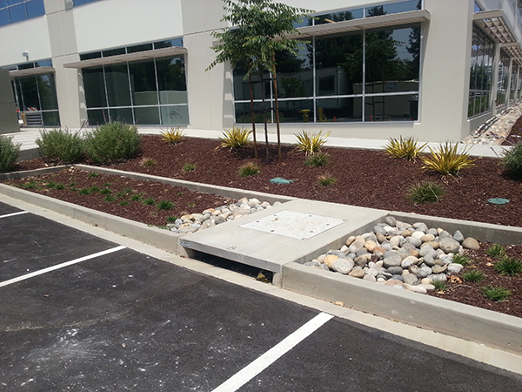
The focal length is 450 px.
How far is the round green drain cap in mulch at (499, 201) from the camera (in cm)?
723.0
